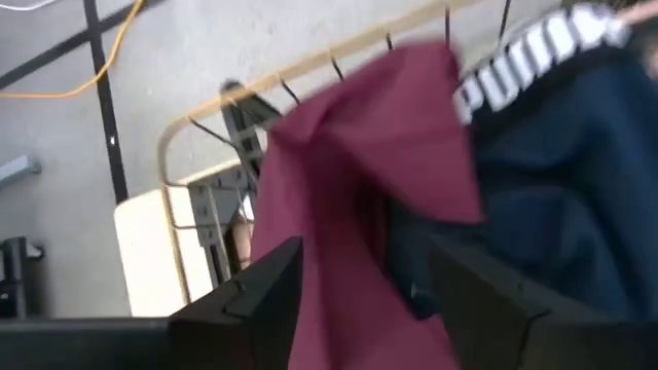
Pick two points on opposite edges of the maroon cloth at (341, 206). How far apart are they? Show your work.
Physical size ≈ 11.7 cm
Edge pixels: (257, 206), (479, 206)
Size in the image = 479 - 257 = 222 px
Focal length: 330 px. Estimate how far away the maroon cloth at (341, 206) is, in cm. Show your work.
Distance from the camera = focal length · physical size / size in the image = 330 · 11.7 / 222 = 17.4 cm
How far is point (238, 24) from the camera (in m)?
1.402
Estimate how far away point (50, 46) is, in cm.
175.0
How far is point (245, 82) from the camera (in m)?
1.368
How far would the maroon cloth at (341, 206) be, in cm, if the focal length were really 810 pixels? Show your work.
Distance from the camera = focal length · physical size / size in the image = 810 · 11.7 / 222 = 42.7 cm
